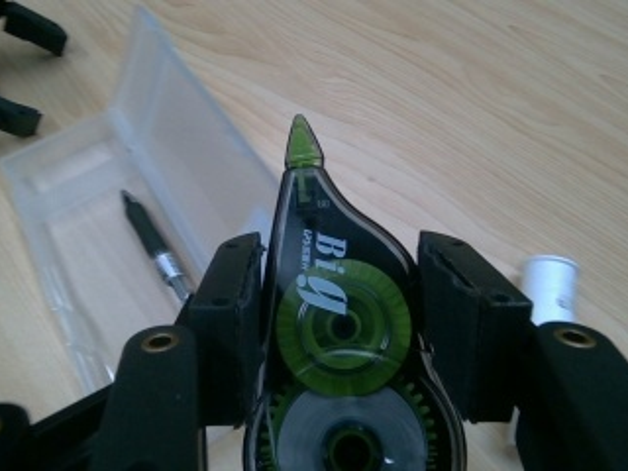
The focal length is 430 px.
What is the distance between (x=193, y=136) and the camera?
0.932 ft

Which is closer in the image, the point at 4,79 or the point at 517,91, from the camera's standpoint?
the point at 517,91

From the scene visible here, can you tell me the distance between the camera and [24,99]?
307 mm

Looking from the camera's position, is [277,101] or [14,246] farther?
[277,101]

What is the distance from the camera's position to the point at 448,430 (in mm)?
85

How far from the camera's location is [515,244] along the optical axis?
0.788ft

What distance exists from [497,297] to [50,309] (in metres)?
0.24

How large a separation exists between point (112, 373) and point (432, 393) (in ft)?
0.59

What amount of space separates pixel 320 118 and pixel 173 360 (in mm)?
248

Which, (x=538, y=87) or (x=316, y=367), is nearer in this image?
(x=316, y=367)

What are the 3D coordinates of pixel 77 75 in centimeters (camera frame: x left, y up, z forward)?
(17.9, 12.1, 31.7)

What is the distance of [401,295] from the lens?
0.296 feet

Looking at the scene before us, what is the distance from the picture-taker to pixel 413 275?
0.303 ft

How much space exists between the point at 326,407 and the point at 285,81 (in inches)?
10.48

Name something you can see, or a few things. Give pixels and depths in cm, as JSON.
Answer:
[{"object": "correction tape dispenser", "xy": [334, 324], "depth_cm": 8.9}, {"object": "small white cylinder", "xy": [548, 287], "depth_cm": 20.2}]

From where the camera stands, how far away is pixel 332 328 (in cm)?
8.9

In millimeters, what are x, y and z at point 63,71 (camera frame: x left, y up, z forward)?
(192, 126, 320)

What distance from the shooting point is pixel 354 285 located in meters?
0.09
